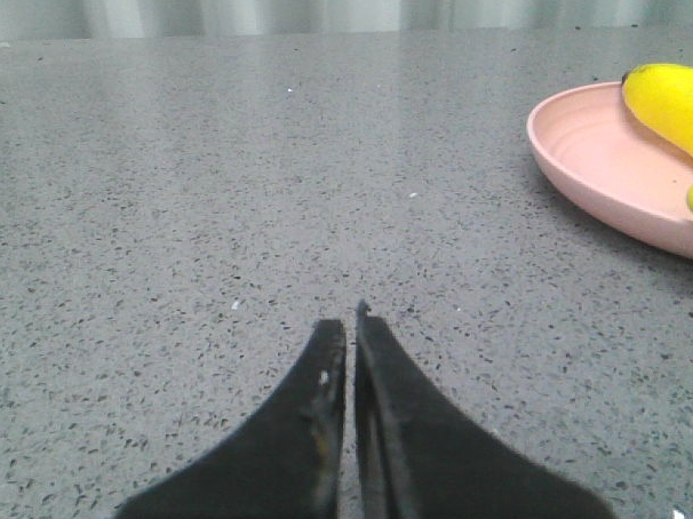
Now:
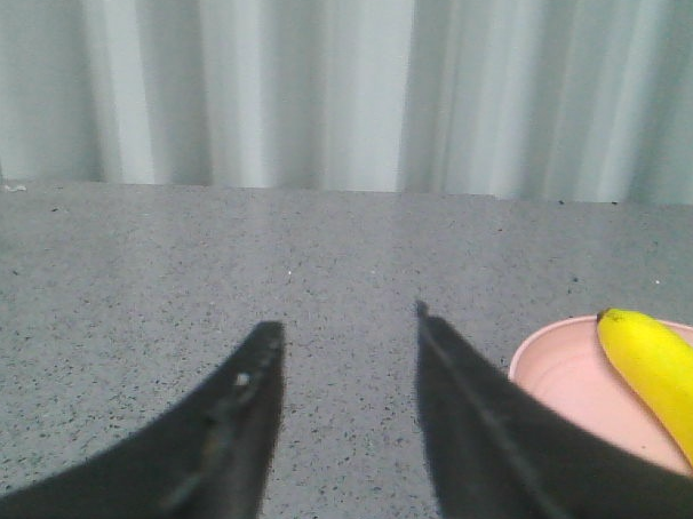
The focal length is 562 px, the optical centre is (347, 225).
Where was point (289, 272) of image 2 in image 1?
[290, 90]
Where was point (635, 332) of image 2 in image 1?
[665, 75]
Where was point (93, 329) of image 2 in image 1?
[86, 136]
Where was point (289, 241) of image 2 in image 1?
[288, 69]
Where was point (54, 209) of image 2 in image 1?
[40, 58]
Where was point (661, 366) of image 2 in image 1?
out of view
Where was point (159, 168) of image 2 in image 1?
[147, 19]
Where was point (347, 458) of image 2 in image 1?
[357, 211]
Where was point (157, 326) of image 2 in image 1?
[153, 132]
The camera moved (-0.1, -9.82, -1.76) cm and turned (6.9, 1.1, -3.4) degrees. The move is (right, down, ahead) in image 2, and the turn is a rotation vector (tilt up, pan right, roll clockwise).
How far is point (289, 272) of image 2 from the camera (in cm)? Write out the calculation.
Match in image 1: (290, 90)
Lens distortion: small
With the camera's turn undone = (290, 90) rotated by (-6.9, -1.1, 3.4) degrees = (286, 156)
Disparity in y = 156 - 272 = -116 px
Pixels from centre = 156 - 225 = -69 px
Depth = (focal length * move down - pixels from centre * move ahead) / disparity = (562 * (-9.82) - (-69) * (-1.76)) / (-116) = (-5518.84 - 121.44) / (-116) = -5640.28 / (-116) = 48.6 cm
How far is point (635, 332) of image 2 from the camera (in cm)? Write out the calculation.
Match in image 1: (665, 75)
Lens distortion: small
With the camera's turn undone = (665, 75) rotated by (-6.9, -1.1, 3.4) degrees = (650, 165)
Disparity in y = 165 - 332 = -167 px
Pixels from centre = 165 - 225 = -60 px
Depth = (focal length * move down - pixels from centre * move ahead) / disparity = (562 * (-9.82) - (-60) * (-1.76)) / (-167) = (-5518.84 - 105.6) / (-167) = -5624.44 / (-167) = 33.7 cm
